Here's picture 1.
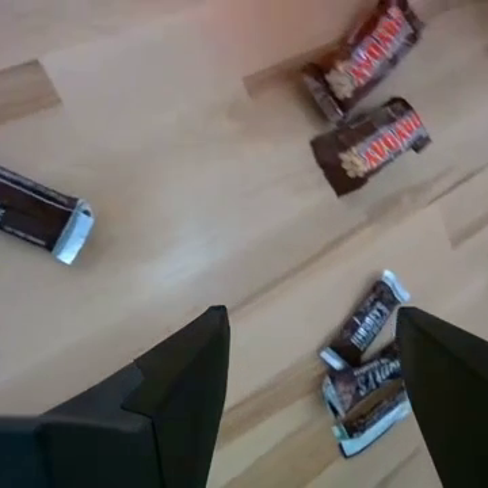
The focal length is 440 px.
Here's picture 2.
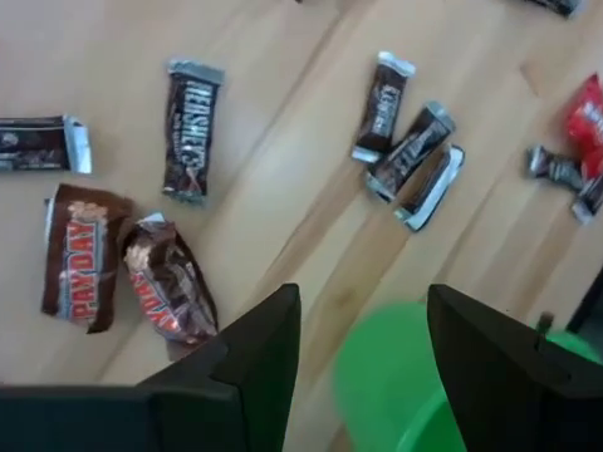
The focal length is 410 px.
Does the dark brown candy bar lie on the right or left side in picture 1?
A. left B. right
B
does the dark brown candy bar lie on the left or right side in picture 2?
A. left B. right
A
